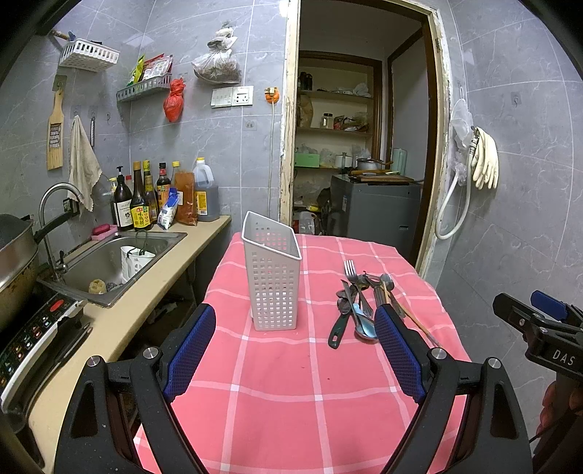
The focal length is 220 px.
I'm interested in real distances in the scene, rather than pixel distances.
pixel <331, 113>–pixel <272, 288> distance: 210.4 cm
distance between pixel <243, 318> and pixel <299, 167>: 192.0 cm
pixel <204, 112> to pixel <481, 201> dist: 119.8 cm
